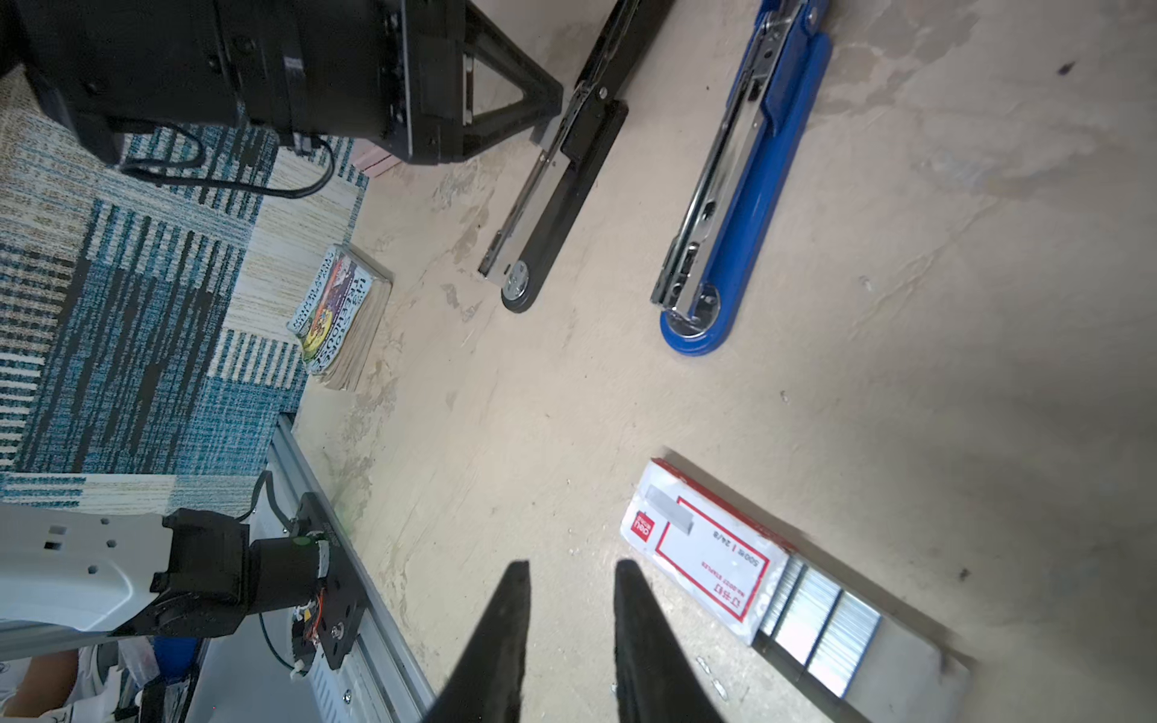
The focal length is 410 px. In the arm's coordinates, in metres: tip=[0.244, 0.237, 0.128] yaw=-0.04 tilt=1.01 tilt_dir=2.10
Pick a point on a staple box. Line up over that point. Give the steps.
Staple box: pixel (701, 558)
Going straight down, the gripper lands at: (730, 551)
Gap right in the image ≈ -0.013 m
Gap up in the image ≈ -0.004 m
Image right, in the arm's axes = (cos(yaw), sin(yaw)) = (cos(-0.04), sin(-0.04)) = (0.999, -0.040)
Image up, in the arm's axes = (-sin(yaw), cos(yaw)) = (0.040, 0.999)
Move = gap right · image right + gap up · image up = -0.013 · (0.999, -0.040) + (-0.004) · (0.040, 0.999) = (-0.013, -0.003) m
Goal = tip + move = (0.244, 0.237) + (-0.013, -0.003) = (0.231, 0.234) m
Length of the move = √((-0.013)² + (-0.003)²) = 0.013 m
Lined up before moving (within 0.02 m)? 0.013 < 0.02, so yes
